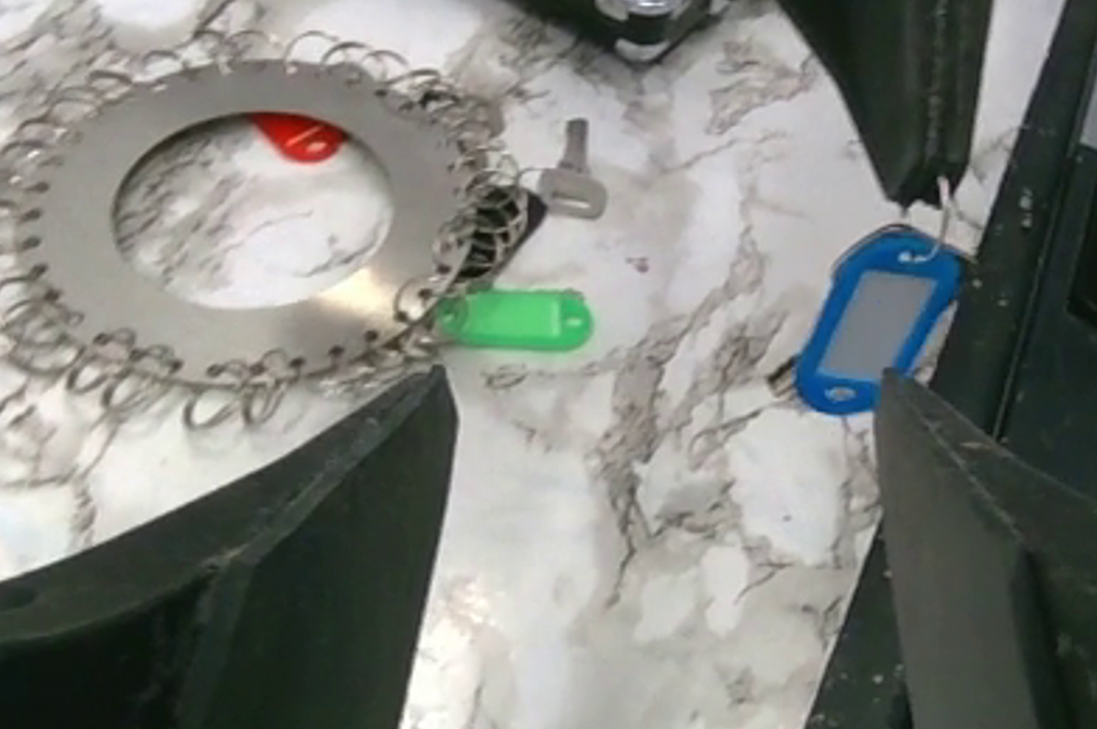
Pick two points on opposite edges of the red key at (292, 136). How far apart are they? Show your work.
Actual size ~ 2.7 cm
Edges: (262, 129), (338, 149)
Size in the image = sqrt((338 - 262)**2 + (149 - 129)**2) = 79 px
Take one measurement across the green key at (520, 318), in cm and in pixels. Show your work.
Actual size ~ 4.9 cm
Edges: (439, 314), (593, 323)
Size in the image = sqrt((593 - 439)**2 + (323 - 314)**2) = 154 px
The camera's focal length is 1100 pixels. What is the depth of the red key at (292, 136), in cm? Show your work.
Depth = focal length * actual size / size in the image = 1100 * 2.7 / 79 = 37.6 cm
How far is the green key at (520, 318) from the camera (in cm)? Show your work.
Depth = focal length * actual size / size in the image = 1100 * 4.9 / 154 = 35.0 cm
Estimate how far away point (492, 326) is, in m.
0.348
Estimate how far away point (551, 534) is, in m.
0.310
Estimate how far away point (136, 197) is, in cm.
35.7
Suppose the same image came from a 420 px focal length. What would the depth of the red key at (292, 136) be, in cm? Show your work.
Depth = focal length * actual size / size in the image = 420 * 2.7 / 79 = 14.4 cm
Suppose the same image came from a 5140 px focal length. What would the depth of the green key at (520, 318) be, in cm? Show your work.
Depth = focal length * actual size / size in the image = 5140 * 4.9 / 154 = 163.5 cm
